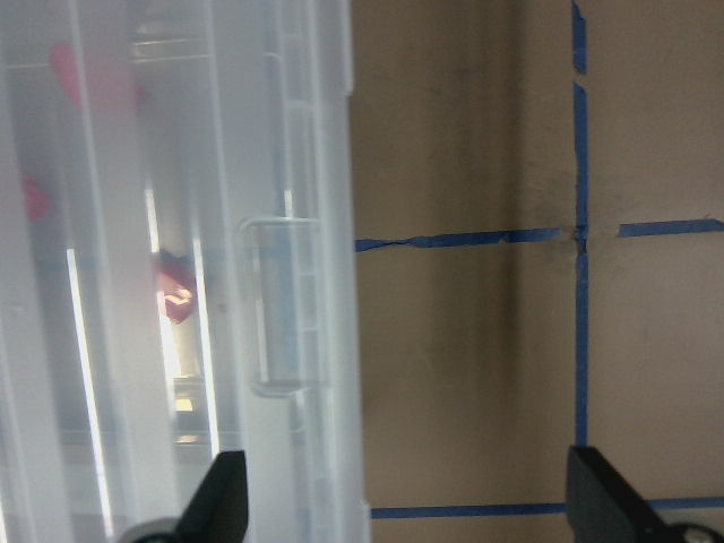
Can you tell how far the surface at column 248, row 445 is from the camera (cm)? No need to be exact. 39 cm from the camera.
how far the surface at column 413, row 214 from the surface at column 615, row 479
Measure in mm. Somewhere around 322 mm.
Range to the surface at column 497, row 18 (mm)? Its depth is about 402 mm.
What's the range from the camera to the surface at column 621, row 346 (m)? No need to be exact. Depth: 0.44 m.
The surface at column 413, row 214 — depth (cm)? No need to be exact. Its depth is about 43 cm.
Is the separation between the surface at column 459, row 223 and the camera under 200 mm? No.
